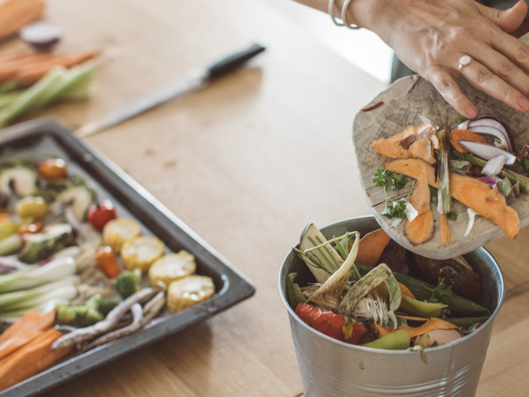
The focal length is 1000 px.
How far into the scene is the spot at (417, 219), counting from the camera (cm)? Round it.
70 centimeters
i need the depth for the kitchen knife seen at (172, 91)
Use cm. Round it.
119 centimeters
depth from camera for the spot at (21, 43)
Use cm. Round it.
134 centimeters
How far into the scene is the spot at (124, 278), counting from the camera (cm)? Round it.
88 centimeters
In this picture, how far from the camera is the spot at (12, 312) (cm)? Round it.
88 centimeters
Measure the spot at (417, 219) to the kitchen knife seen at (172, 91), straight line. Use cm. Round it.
56 centimeters
